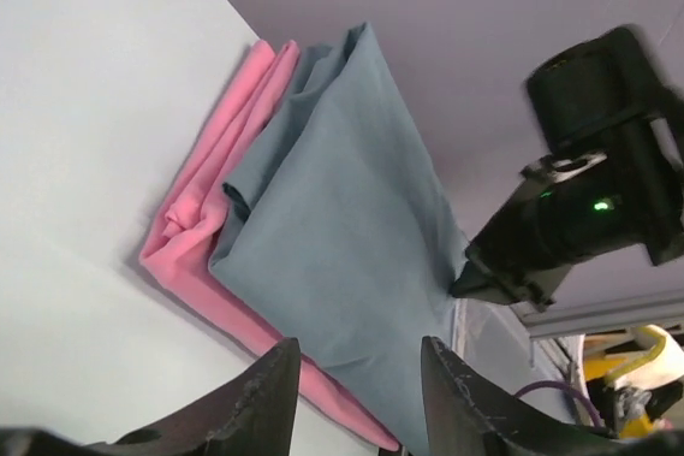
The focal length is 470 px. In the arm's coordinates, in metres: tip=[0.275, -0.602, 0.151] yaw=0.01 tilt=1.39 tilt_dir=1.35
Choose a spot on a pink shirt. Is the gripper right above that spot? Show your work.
Pink shirt: at (176, 252)
Going straight down, the gripper lands at: (144, 397)
Gap right in the image ~ -0.008 m (measured in the arm's xy plane; from this camera angle, the point appears right of the landing spot)
Gap up in the image ~ 0.067 m
Image right, in the arm's axes = (cos(yaw), sin(yaw)) = (cos(0.01), sin(0.01)) = (1.000, 0.010)
Image up, in the arm's axes = (-sin(yaw), cos(yaw)) = (-0.010, 1.000)
Move = gap right * image right + gap up * image up = -0.008 * (1.000, 0.010) + 0.067 * (-0.010, 1.000) = (-0.009, 0.067) m
Goal = tip + move = (0.275, -0.602) + (-0.009, 0.067) = (0.266, -0.535) m
Distance to move = sqrt((-0.009)**2 + 0.067**2) = 0.068 m
Lined up (within 0.02 m)? 0.068 >= 0.02, so no
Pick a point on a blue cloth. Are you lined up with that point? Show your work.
Blue cloth: at (342, 243)
Going straight down, the gripper lands at: (144, 397)
Gap right in the image ~ 0.082 m
Gap up in the image ~ 0.099 m
Image right, in the arm's axes = (cos(yaw), sin(yaw)) = (cos(0.01), sin(0.01)) = (1.000, 0.010)
Image up, in the arm's axes = (-sin(yaw), cos(yaw)) = (-0.010, 1.000)
Move = gap right * image right + gap up * image up = 0.082 * (1.000, 0.010) + 0.099 * (-0.010, 1.000) = (0.081, 0.100) m
Goal = tip + move = (0.275, -0.602) + (0.081, 0.100) = (0.356, -0.502) m
Distance to move = sqrt(0.081**2 + 0.100**2) = 0.129 m
Lined up (within 0.02 m)? 0.129 >= 0.02, so no
